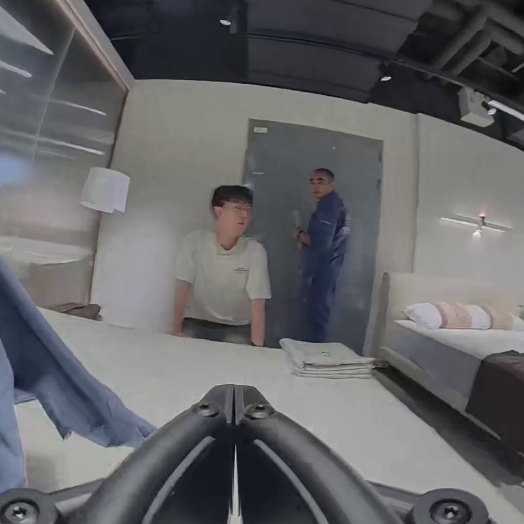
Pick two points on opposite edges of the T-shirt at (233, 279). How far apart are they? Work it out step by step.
Physical size ≈ 47.2 cm
Opposite edges: (175, 270), (269, 286)
Size in the image = sqrt((269 - 175)^2 + (286 - 270)^2) = 95 px
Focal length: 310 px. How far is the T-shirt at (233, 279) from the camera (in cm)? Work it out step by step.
Depth = focal length * physical size / size in the image = 310 * 47.2 / 95 = 154.0 cm
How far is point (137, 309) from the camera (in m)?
2.795
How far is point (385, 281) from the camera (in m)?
2.802
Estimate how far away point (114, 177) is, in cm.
214.7
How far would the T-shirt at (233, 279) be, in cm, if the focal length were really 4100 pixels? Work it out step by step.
Depth = focal length * physical size / size in the image = 4100 * 47.2 / 95 = 2037.1 cm
